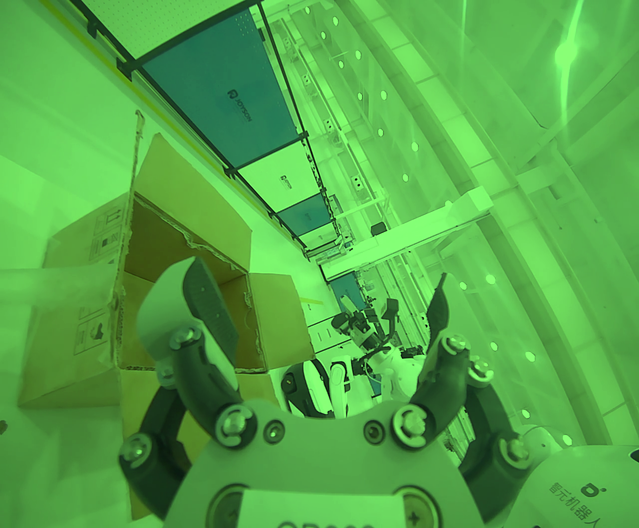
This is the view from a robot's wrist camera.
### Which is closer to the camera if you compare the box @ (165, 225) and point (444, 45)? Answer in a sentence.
Of the box @ (165, 225) and point (444, 45), the shallower in depth is the box @ (165, 225).

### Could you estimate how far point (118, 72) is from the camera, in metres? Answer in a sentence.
Measured from the camera, point (118, 72) is 1.57 m away.

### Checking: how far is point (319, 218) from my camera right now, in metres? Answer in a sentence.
The distance between the lens and point (319, 218) is 5.35 m.

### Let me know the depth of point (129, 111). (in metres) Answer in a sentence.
From the viewpoint of this photo, point (129, 111) is 1.55 m away.

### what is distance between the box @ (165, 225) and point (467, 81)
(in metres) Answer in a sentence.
The vector from the box @ (165, 225) to point (467, 81) has a length of 10.35 m.

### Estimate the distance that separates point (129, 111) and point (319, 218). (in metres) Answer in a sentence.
From point (129, 111) to point (319, 218) it is 4.00 m.

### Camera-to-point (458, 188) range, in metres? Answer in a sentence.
From the look of it, point (458, 188) is 8.06 m from the camera.

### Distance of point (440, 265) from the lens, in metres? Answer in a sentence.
The z-distance from the camera to point (440, 265) is 9.67 m.

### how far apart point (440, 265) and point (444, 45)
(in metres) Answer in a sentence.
The Euclidean distance from point (440, 265) to point (444, 45) measures 7.67 m.

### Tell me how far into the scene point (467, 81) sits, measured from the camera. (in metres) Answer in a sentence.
The distance between the camera and point (467, 81) comes out to 7.35 m.

